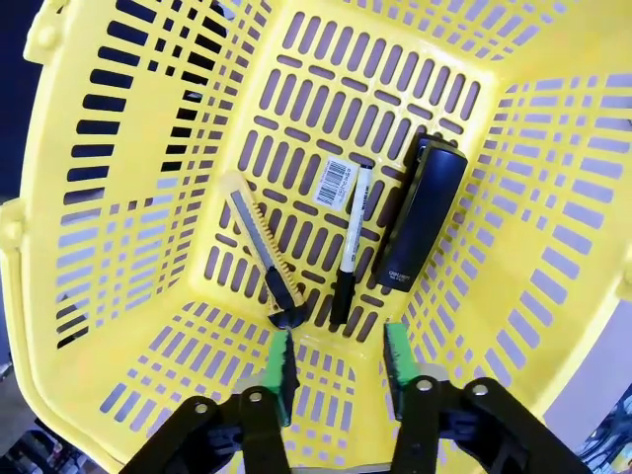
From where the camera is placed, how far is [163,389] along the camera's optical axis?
217 mm

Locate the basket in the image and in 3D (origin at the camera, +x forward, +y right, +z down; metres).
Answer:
[118, 326], at (0.228, -0.142, 0.063)

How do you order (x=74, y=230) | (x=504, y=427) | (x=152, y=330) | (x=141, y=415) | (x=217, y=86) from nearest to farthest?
(x=504, y=427) → (x=74, y=230) → (x=141, y=415) → (x=217, y=86) → (x=152, y=330)

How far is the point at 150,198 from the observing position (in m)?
0.214

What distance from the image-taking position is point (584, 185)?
13.0 cm

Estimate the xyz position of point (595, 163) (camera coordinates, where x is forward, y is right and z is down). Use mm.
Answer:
(125, 129, -35)

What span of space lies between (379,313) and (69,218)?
0.822 ft

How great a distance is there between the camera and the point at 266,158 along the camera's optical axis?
0.283 meters

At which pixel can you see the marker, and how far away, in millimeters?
(349, 245), 281 millimeters

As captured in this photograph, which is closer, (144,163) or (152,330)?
(144,163)

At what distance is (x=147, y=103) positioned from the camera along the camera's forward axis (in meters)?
0.170

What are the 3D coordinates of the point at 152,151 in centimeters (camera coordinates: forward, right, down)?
(19.5, -9.7, -5.3)

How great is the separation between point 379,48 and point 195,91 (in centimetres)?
14.6

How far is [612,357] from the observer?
0.300m

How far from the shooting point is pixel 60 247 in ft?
0.496

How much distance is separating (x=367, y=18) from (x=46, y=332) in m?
0.308

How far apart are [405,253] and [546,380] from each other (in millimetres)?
140

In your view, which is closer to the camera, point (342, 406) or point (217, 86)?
point (217, 86)

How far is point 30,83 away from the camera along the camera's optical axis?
0.202 meters
